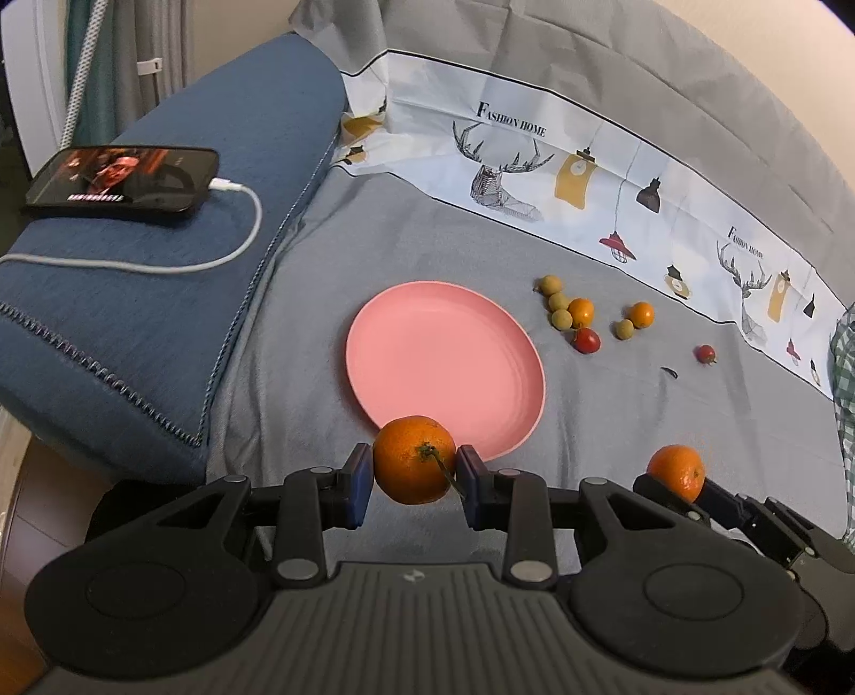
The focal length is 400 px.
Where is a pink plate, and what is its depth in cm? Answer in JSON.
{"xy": [438, 358], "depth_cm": 39.3}
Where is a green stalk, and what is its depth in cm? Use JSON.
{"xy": [430, 451], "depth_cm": 13.3}
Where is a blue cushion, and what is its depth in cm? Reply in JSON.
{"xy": [134, 332], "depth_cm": 19.0}
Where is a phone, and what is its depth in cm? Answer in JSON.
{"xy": [126, 179], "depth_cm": 20.2}
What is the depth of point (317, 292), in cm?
38.5
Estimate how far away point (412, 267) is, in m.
0.460
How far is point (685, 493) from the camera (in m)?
0.174
